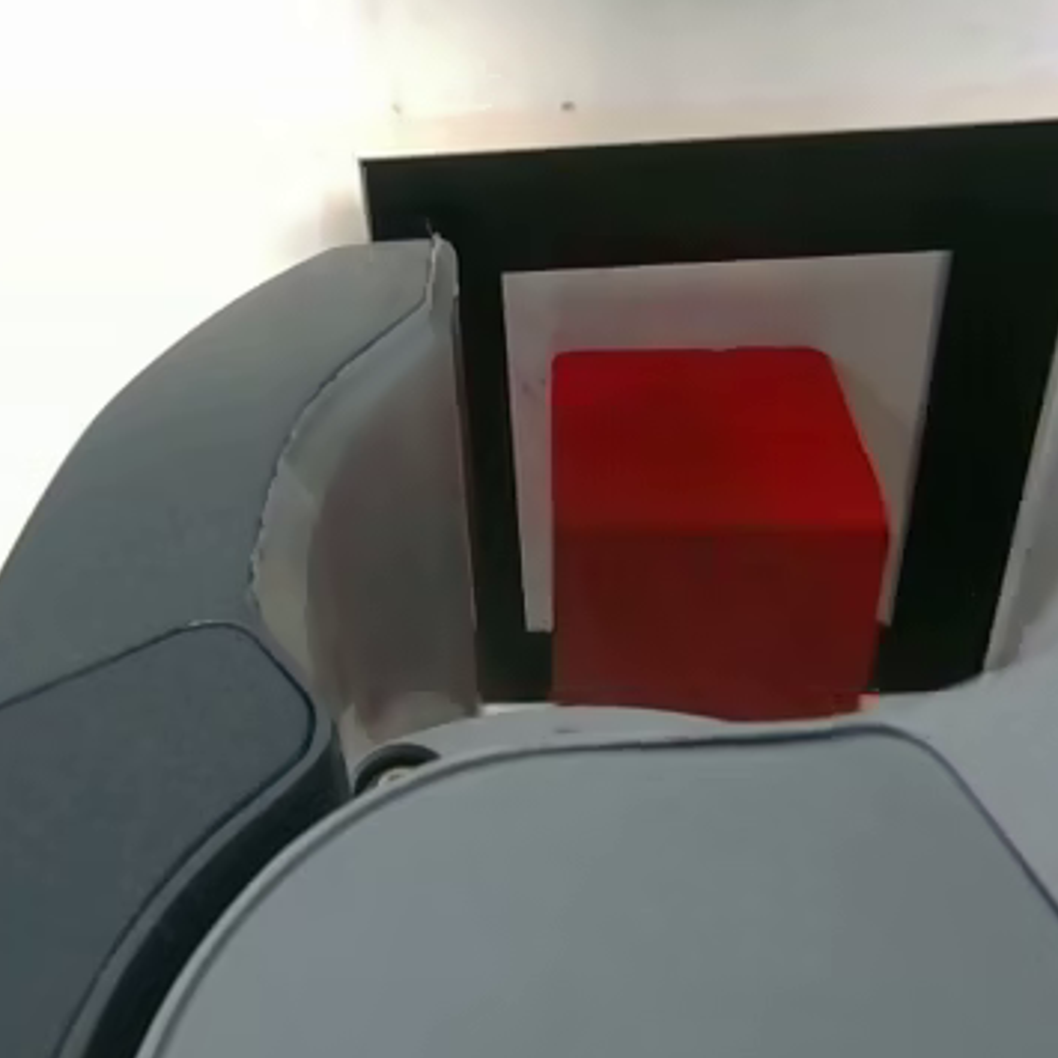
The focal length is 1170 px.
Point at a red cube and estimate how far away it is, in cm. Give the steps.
Position in the image: (719, 534)
Opposite edges: (552, 534), (886, 534)
Size in the image = 886 - 552 = 334 px
True size ≈ 4.0 cm
Depth = focal length · true size / size in the image = 1170 · 4.0 / 334 = 14.0 cm
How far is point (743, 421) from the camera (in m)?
0.156
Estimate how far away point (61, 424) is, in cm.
18.4
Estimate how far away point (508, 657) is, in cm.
20.5
